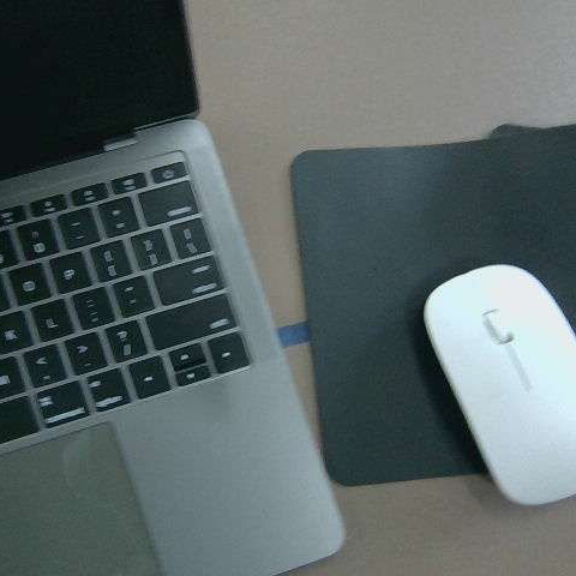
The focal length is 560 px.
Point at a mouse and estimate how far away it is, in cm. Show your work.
Pixel: (513, 359)
Edge pixels: (473, 270), (573, 493)
Apparent span = √((573 - 473)² + (493 - 270)²) = 244 px
Actual span ≈ 11.3 cm
Distance from the camera = focal length × actual span / apparent span = 560 × 11.3 / 244 = 25.9 cm
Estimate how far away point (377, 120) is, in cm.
28.1
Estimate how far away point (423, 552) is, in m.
0.27
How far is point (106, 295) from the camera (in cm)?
25.9
